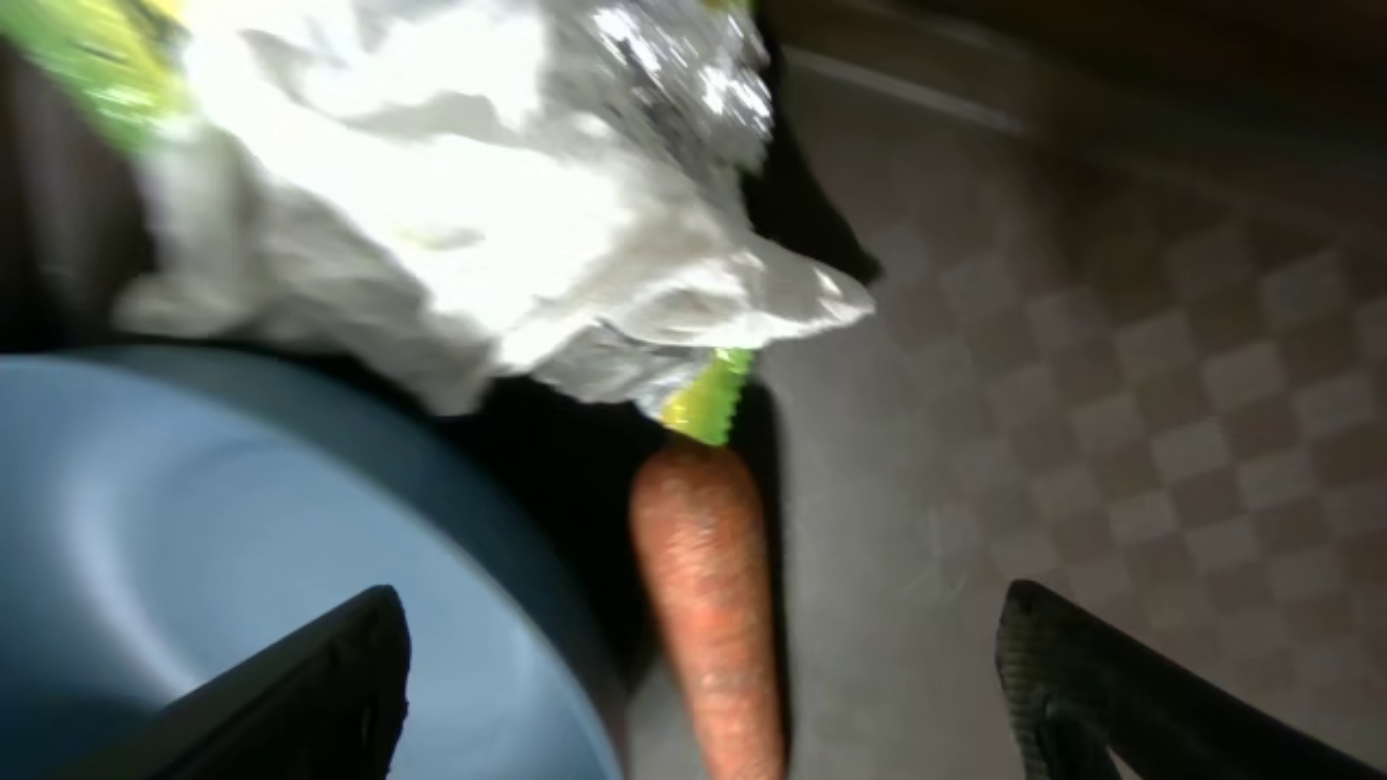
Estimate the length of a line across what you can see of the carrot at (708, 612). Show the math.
Physical span ≈ 2.5 cm
Endpoints: (656, 620), (770, 604)
Span in the image = √((770 − 656)² + (620 − 604)²) = 115 px
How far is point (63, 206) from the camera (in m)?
0.166
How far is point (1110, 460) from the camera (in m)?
0.147
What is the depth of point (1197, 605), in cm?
15.7
